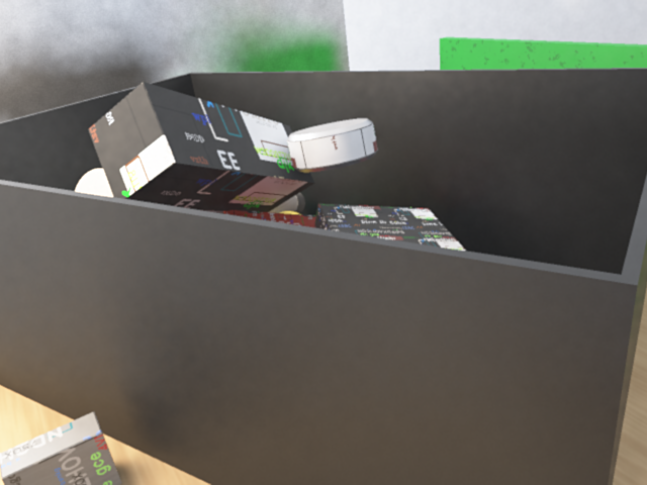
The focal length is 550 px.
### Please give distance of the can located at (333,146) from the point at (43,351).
The vector from the can located at (333,146) to the point at (43,351) has a length of 30 cm.

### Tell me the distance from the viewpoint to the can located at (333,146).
From the viewpoint of this photo, the can located at (333,146) is 50 cm away.

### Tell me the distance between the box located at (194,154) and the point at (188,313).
Measured in 3D, the distance from the box located at (194,154) to the point at (188,313) is 15 cm.

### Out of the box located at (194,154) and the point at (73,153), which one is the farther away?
As for the box located at (194,154) and the point at (73,153), the farther away is the point at (73,153).

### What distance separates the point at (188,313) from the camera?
Relative to the camera, the point at (188,313) sits at a depth of 32 cm.

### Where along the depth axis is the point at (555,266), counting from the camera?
By my estimate, the point at (555,266) is 19 cm from the camera.

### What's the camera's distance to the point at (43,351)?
The point at (43,351) has a depth from the camera of 46 cm.

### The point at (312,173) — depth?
The point at (312,173) sits 74 cm from the camera.

